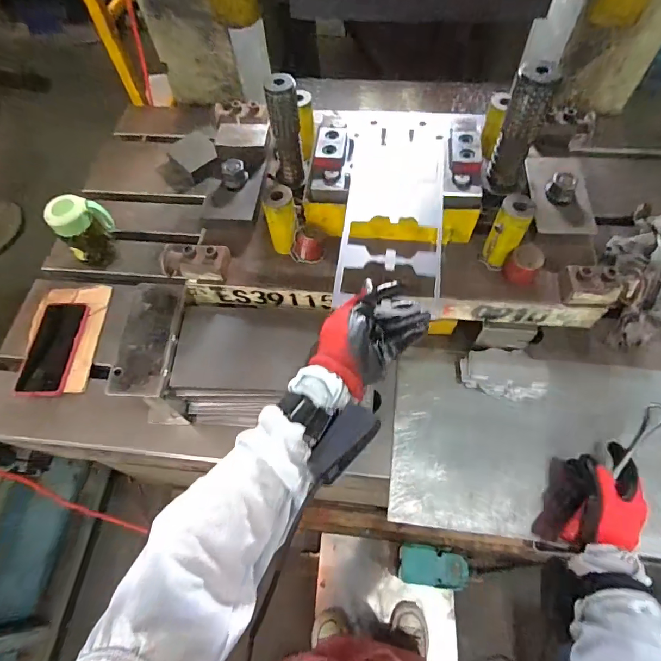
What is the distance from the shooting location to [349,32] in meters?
1.947

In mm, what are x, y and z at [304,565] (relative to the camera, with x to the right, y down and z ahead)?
(-79, 700, 1250)

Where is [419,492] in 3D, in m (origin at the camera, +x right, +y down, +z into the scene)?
(0.123, 0.224, 0.578)

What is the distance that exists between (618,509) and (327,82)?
1464 mm

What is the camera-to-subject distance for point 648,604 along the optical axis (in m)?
0.403

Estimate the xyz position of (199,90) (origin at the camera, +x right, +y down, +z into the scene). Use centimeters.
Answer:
(-31.8, -58.1, 101.3)

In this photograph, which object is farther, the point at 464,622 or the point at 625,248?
the point at 464,622

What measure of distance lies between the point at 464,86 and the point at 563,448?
131.7 centimetres

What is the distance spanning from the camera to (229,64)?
927 mm

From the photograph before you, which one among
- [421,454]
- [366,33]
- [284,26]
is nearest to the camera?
[421,454]

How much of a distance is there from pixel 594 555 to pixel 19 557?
1.361m

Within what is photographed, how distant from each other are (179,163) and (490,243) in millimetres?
665

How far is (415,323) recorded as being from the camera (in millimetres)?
459

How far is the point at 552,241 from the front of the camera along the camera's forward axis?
598 millimetres

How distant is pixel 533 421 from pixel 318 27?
6.328 feet

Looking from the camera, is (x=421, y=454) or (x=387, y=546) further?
(x=387, y=546)

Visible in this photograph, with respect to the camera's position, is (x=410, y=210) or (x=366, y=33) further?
(x=366, y=33)

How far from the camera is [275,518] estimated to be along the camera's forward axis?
0.345 m

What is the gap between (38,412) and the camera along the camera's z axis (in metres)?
0.656

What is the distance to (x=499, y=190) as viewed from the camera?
585 millimetres

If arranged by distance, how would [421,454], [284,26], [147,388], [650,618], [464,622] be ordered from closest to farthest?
[650,618]
[147,388]
[421,454]
[464,622]
[284,26]

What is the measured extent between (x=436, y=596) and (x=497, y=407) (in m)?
0.865

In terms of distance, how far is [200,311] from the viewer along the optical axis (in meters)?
0.592
